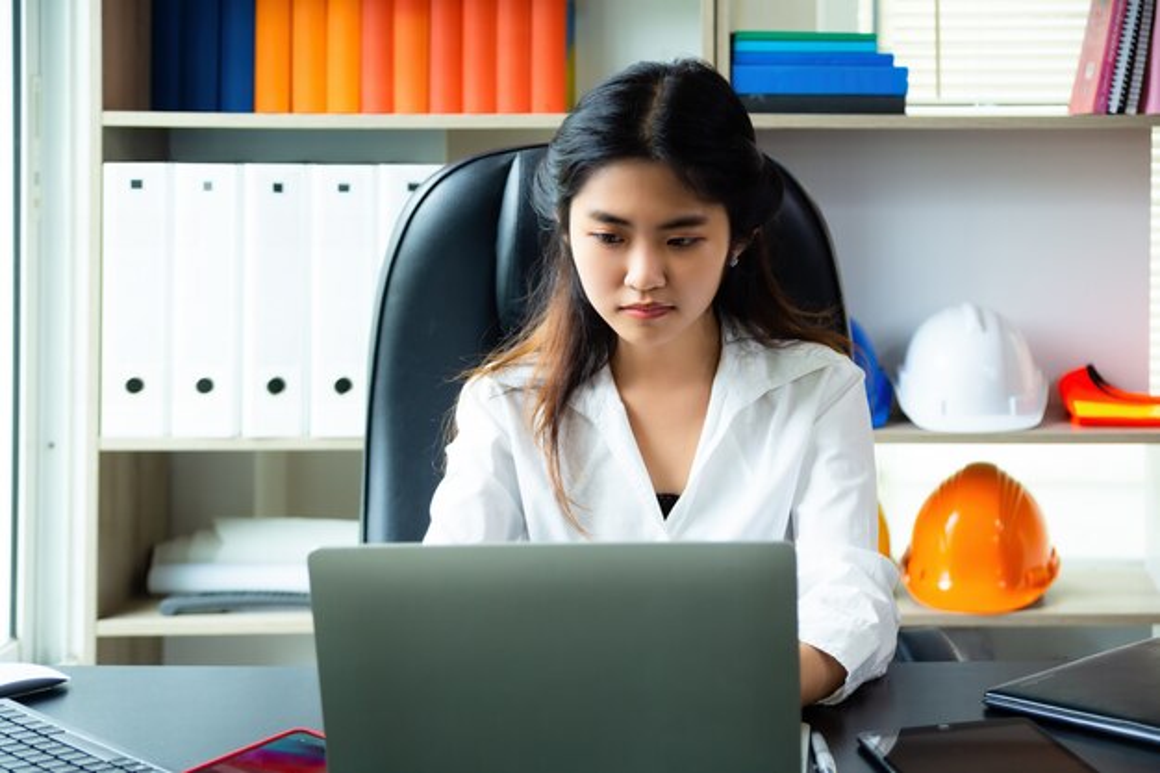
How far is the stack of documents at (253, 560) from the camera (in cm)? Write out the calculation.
Edges: (152, 555), (359, 542)
True span ≈ 32.2 cm
Span in the image = √((359 - 152)² + (555 - 542)²) = 207 px
Focal length ≈ 1490 px
Depth = focal length · true span / span in the image = 1490 · 32.2 / 207 = 231.8 cm
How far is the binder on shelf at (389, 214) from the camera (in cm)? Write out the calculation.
Edges: (440, 164), (378, 267)
True span ≈ 17.7 cm
Span in the image = √((440 - 378)² + (267 - 164)²) = 120 px
Depth = focal length · true span / span in the image = 1490 · 17.7 / 120 = 219.8 cm
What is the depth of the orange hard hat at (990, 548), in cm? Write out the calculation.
Edges: (902, 560), (1059, 560)
True span ≈ 23.4 cm
Span in the image = 1059 - 902 = 157 px
Depth = focal length · true span / span in the image = 1490 · 23.4 / 157 = 222.1 cm
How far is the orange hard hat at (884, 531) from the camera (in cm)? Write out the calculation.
Edges: (881, 504), (884, 556)
True span ≈ 7.6 cm
Span in the image = √((884 - 881)² + (556 - 504)²) = 52 px
Depth = focal length · true span / span in the image = 1490 · 7.6 / 52 = 217.8 cm
